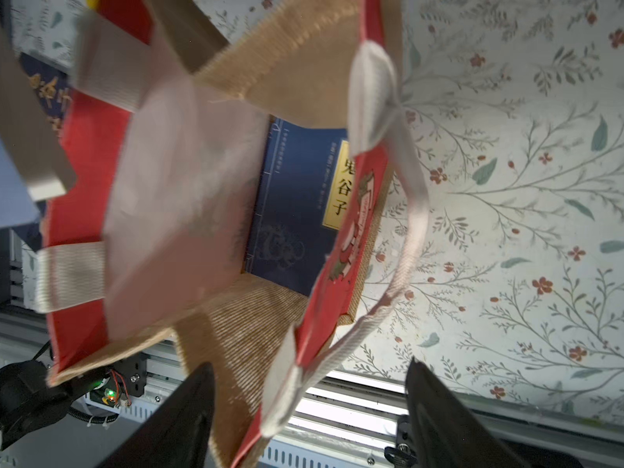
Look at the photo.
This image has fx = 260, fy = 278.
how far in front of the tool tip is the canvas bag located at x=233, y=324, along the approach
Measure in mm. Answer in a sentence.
The gripper's remaining advance to be level with the canvas bag located at x=233, y=324 is 88 millimetres.
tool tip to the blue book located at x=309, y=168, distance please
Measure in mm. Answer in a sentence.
The Euclidean distance from the gripper fingertips to the blue book located at x=309, y=168 is 220 millimetres.
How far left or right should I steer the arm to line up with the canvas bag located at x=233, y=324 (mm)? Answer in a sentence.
Lining my fingers up with the canvas bag located at x=233, y=324 takes a sideways move of 64 millimetres to the left.
